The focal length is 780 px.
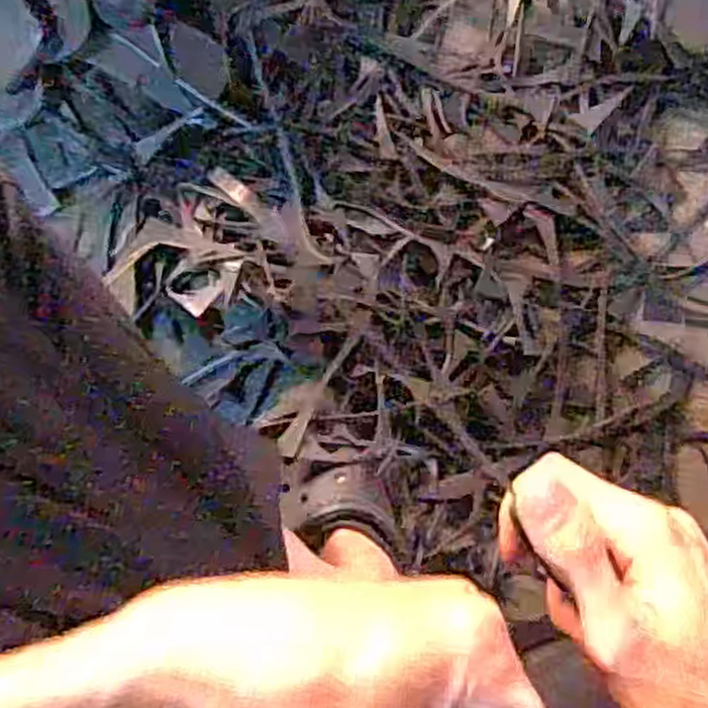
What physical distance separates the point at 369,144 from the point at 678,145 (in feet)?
0.924

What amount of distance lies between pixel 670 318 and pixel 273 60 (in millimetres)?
410

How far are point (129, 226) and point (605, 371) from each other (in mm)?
418

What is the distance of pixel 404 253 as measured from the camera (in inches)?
25.40

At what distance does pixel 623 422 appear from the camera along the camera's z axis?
2.168ft

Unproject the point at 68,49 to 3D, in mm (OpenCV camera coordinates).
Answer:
(-222, -240, 619)

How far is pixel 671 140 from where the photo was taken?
2.150ft

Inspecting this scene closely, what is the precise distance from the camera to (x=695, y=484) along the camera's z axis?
2.137 ft

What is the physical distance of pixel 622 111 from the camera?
25.67 inches

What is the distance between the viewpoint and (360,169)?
2.141 ft

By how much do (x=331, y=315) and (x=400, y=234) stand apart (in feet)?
0.295

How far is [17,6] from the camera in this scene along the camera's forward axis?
610 mm

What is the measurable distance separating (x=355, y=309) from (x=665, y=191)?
0.988ft

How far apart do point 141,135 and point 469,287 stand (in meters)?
0.296

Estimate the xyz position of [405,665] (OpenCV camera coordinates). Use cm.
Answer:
(1.9, 9.9, 27.0)

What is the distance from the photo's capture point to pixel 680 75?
650 mm

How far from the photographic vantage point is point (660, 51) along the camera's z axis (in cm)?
64.7

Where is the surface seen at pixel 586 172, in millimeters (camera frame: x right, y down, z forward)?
(207, -162, 657)
